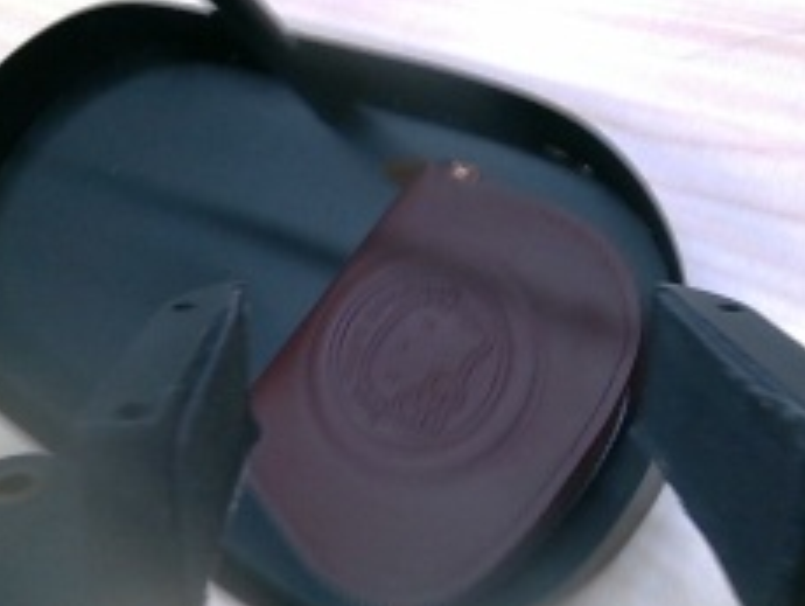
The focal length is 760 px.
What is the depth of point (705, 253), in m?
0.20
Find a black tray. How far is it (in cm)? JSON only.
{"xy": [43, 204], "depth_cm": 31.3}
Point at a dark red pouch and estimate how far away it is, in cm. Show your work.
Position in the image: (453, 401)
Opposite edges: (312, 577), (581, 223)
Apparent size = sqrt((581 - 312)^2 + (577 - 223)^2) = 445 px
Physical size: about 10.7 cm
Distance = focal length * physical size / apparent size = 760 * 10.7 / 445 = 18.3 cm
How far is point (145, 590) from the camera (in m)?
0.07
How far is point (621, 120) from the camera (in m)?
0.23
